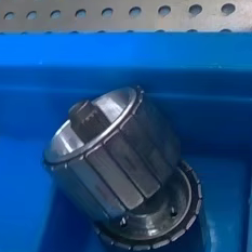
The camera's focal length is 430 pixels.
Give the depth of the metal roller at pixel (121, 176) relative to the camera.
Answer:
11.4cm.
I want to know how far the spot at (160, 10) is from the camera.
Answer:
20.8cm.
depth of the spot at (13, 100)
Answer:
14.6cm.
What's the range from the camera to the spot at (118, 251)?
Answer:
12.6cm.
how far apart the spot at (13, 100) and the spot at (127, 78)
Answer:
4.5cm.
So how far away from us is the spot at (80, 169) in this picture?
Answer:
11.3cm.
